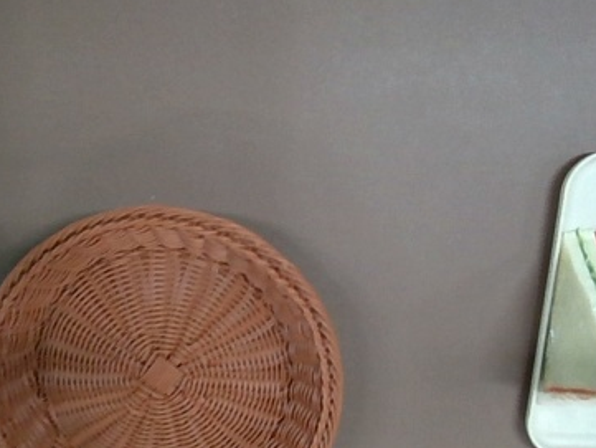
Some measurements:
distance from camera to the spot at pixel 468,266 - 557 mm
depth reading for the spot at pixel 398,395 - 566 mm
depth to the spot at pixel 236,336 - 530 mm
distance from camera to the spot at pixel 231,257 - 502 mm
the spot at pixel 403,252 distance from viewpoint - 550 mm
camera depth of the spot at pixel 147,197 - 524 mm
